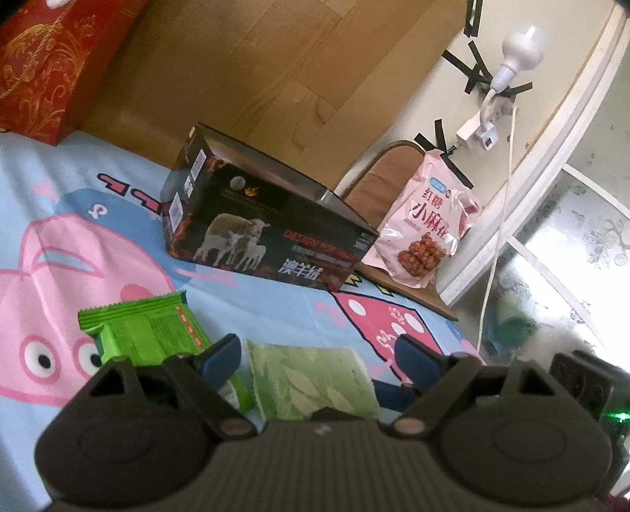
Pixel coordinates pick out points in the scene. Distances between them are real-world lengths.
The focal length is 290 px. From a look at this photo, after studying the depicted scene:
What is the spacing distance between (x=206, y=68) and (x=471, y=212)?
535 millimetres

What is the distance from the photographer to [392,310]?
390 mm

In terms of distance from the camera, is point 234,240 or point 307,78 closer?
point 234,240

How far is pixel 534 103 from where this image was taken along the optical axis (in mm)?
493

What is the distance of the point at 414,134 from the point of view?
0.46 metres

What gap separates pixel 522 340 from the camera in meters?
0.56

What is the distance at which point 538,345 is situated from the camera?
0.52 metres

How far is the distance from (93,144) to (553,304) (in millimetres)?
870

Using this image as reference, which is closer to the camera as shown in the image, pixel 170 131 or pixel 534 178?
pixel 170 131

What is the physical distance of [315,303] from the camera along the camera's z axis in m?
0.28

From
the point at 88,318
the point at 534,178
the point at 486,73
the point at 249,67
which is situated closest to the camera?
the point at 88,318

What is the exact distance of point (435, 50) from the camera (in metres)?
0.35

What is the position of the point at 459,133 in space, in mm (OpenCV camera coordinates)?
(258, -257, 464)

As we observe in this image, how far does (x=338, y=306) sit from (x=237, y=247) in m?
0.13

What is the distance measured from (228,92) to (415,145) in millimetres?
321

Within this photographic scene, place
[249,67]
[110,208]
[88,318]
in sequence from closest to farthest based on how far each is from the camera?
[88,318] < [110,208] < [249,67]

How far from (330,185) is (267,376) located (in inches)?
15.38

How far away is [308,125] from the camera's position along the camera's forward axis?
15.33 inches

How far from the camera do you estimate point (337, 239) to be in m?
0.27

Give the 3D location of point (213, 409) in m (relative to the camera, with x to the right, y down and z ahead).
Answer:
(-0.028, 0.035, 0.065)

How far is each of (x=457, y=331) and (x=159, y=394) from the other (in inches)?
21.91

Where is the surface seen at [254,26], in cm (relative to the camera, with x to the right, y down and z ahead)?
(-8.5, -30.8, 26.6)
